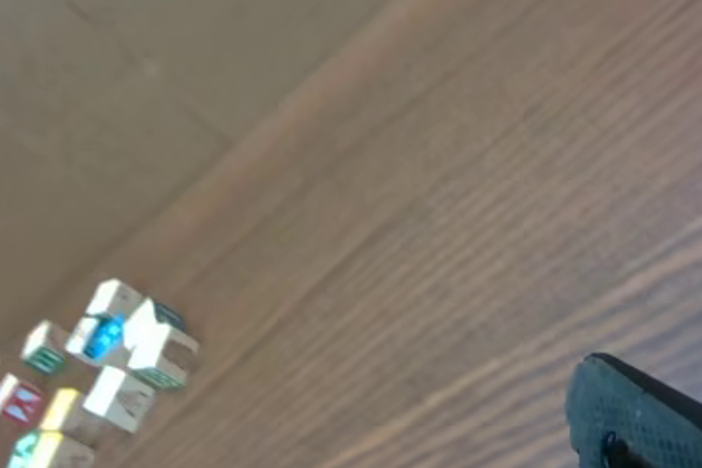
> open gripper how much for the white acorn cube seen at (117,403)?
It's about 4.1 cm across.
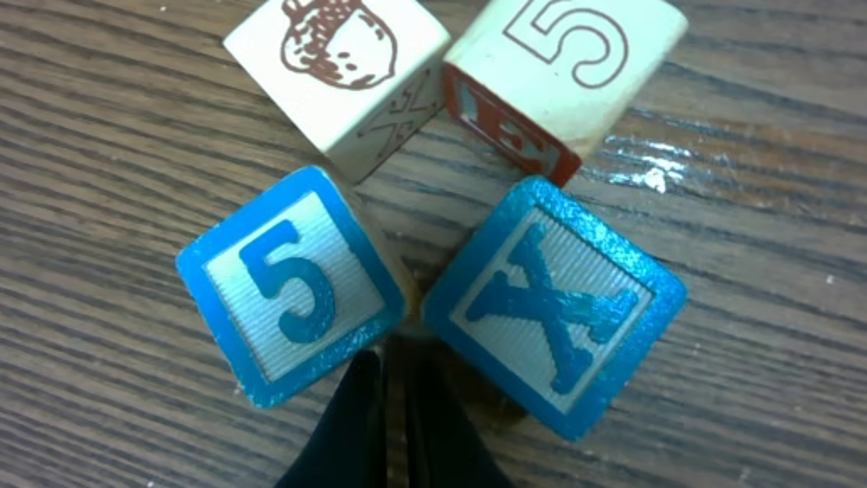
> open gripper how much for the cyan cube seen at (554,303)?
It's about 3.1 cm across.
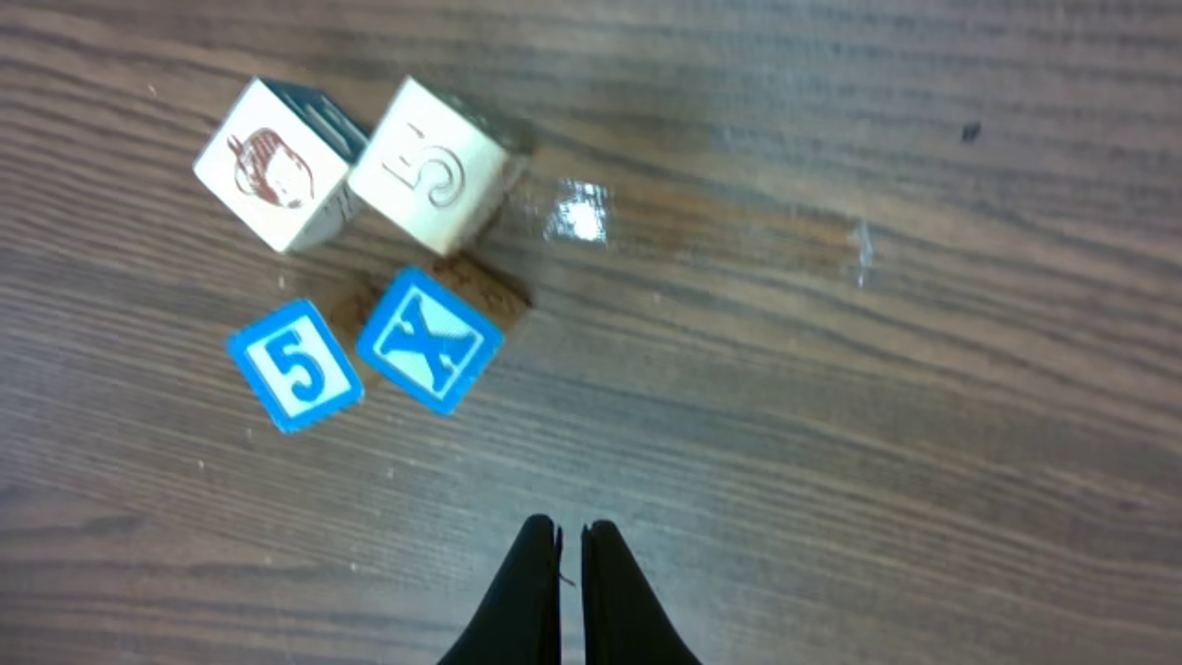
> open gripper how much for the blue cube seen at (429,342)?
It's about 3.1 cm across.
